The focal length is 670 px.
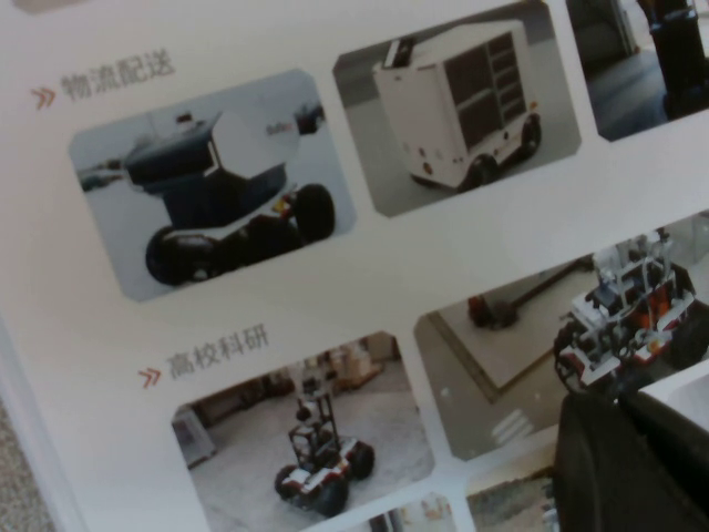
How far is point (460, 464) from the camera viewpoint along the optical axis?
121 mm

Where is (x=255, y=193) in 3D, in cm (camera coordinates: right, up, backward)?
(-1.6, 1.4, -11.2)

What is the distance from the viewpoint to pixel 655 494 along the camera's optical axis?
7.9 centimetres

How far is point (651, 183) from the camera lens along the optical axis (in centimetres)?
12.7

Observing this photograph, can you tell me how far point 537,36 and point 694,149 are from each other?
38mm

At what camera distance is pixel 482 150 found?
119 mm

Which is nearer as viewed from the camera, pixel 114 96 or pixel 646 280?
pixel 114 96

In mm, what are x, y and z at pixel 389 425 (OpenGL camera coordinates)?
(7, -26, -118)

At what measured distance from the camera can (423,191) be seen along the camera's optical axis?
0.117 metres

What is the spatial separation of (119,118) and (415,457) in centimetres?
7.6

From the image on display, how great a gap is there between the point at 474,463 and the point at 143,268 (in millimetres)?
67

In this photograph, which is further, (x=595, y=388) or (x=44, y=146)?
(x=595, y=388)

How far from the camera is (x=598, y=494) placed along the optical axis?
0.081 m

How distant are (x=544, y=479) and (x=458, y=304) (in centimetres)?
3.7

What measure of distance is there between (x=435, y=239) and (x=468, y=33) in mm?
37

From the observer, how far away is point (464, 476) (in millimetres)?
121

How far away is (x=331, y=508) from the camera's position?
11.6 cm

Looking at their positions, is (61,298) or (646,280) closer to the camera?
(61,298)

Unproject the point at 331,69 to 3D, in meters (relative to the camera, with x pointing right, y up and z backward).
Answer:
(-0.003, 0.035, -0.114)

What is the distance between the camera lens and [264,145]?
112 mm

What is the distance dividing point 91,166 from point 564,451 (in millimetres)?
89
